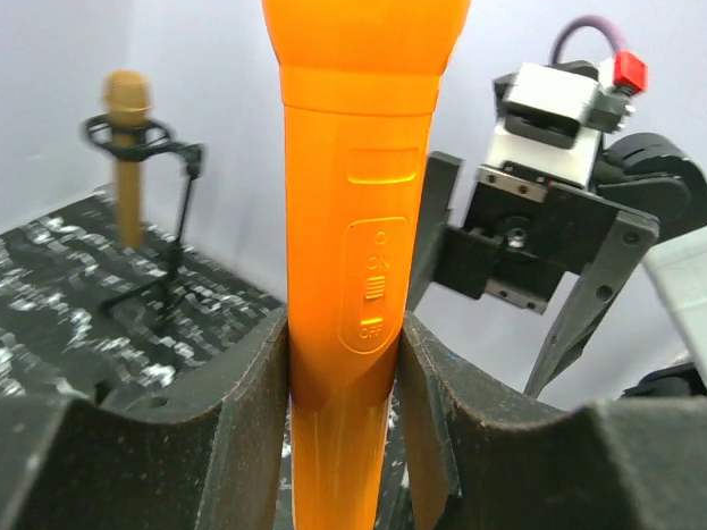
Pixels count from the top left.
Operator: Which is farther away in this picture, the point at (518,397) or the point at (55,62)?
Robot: The point at (55,62).
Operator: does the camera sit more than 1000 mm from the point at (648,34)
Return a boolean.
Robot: False
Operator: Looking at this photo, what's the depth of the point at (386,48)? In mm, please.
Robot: Approx. 82 mm.
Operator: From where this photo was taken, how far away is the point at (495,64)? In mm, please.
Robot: Approx. 570 mm.
